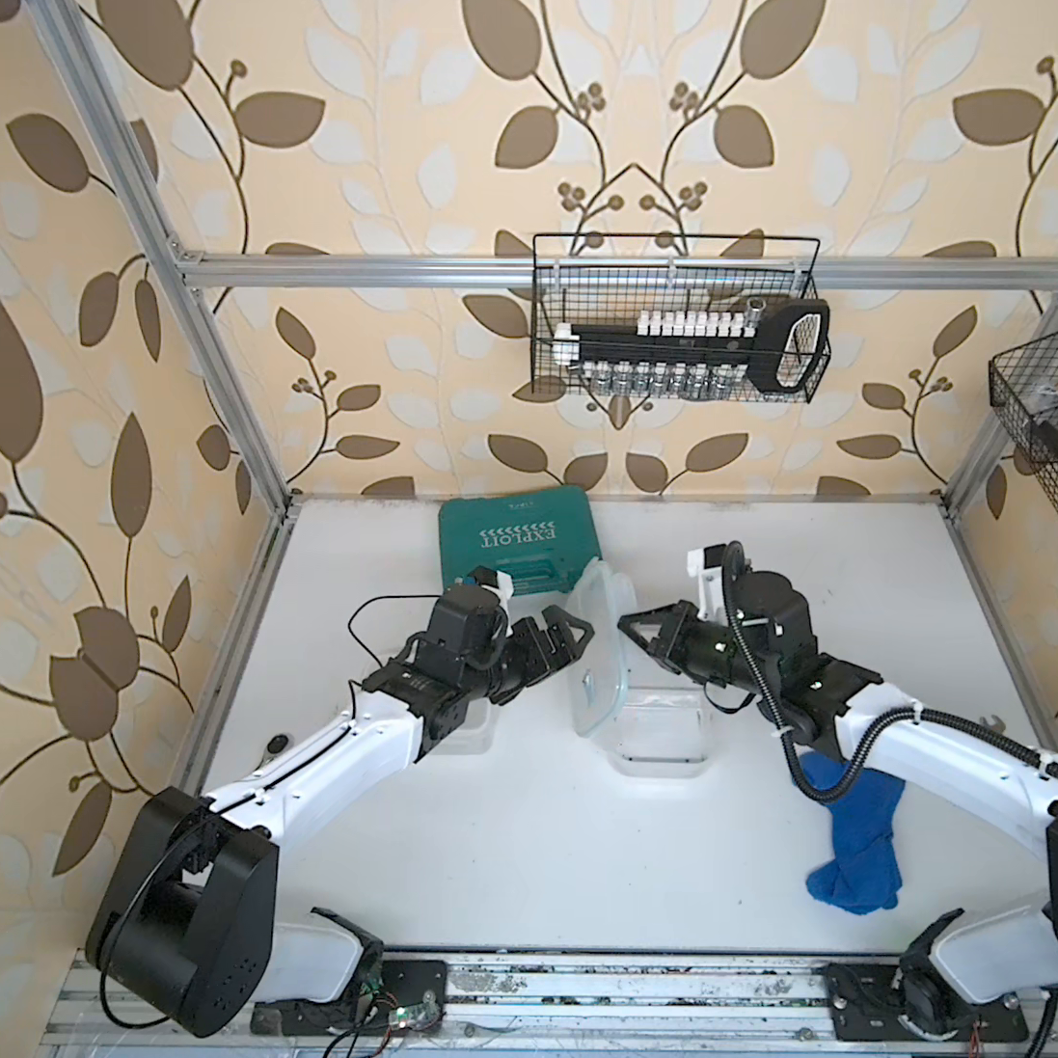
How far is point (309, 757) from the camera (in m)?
0.515
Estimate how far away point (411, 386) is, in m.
1.096
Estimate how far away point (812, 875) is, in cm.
83.1
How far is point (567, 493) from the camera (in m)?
1.220
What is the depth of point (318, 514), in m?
1.218
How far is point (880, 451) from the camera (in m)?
1.196
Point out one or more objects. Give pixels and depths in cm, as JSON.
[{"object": "black socket set holder", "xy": [668, 356], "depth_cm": 86.6}]
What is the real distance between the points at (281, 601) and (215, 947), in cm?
75.7
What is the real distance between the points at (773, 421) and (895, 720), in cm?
69.2
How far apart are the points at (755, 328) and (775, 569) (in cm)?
42.8
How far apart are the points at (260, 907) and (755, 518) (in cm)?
97.2
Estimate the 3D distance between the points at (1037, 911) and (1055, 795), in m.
0.121
